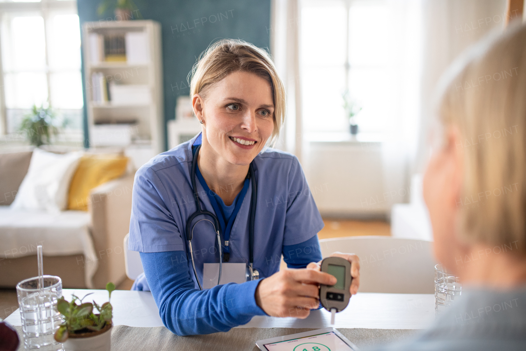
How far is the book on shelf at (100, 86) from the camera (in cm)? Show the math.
Edges: (100, 72), (101, 104)
Physical span: about 34.3 cm
Span in the image = sqrt((101 - 100)^2 + (104 - 72)^2) = 32 px
Focal length: about 400 px
Depth = focal length * physical span / span in the image = 400 * 34.3 / 32 = 428.7 cm
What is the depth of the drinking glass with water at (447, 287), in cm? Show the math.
Edges: (436, 264), (437, 316)
Physical span: about 11.8 cm
Span in the image = sqrt((437 - 436)^2 + (316 - 264)^2) = 52 px
Depth = focal length * physical span / span in the image = 400 * 11.8 / 52 = 90.8 cm
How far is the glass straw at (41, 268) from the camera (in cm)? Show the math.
Edges: (40, 244), (41, 291)
Physical span: about 9.2 cm
Span in the image = sqrt((41 - 40)^2 + (291 - 244)^2) = 47 px
Depth = focal length * physical span / span in the image = 400 * 9.2 / 47 = 78.3 cm
